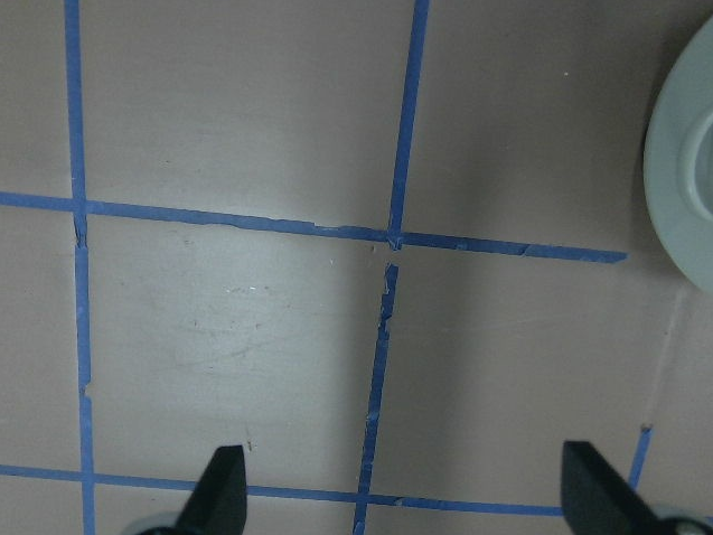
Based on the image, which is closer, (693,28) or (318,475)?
(693,28)

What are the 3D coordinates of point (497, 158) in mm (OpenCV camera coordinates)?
(104, -80, 382)

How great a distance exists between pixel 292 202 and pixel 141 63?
140mm

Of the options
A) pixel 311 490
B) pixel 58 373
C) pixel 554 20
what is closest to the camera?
pixel 554 20

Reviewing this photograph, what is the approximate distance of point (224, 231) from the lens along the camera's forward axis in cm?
39.3

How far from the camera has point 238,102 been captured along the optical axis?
1.211 feet

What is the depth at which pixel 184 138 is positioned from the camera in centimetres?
37.5

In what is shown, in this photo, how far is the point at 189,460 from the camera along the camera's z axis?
17.50 inches

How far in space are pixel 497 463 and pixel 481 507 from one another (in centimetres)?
4.6

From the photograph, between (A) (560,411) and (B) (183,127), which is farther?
(A) (560,411)

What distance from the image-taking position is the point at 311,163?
38.1cm

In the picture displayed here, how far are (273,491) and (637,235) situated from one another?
1.209 ft

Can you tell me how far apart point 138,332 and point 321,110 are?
0.226 meters

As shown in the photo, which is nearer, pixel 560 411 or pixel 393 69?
pixel 393 69

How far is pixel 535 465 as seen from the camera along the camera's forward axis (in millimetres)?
452

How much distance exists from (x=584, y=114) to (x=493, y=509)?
342mm

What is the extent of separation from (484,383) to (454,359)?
0.109 ft

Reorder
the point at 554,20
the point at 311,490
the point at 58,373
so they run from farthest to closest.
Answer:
the point at 311,490 > the point at 58,373 > the point at 554,20

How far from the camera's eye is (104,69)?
0.362 m

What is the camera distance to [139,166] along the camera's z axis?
38.0cm

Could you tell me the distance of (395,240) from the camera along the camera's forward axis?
0.397m

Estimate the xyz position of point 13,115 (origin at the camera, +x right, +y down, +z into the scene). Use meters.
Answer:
(-0.243, -0.108, 0.369)

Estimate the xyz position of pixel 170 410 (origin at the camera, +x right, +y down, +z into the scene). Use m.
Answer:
(-0.154, 0.119, 0.431)
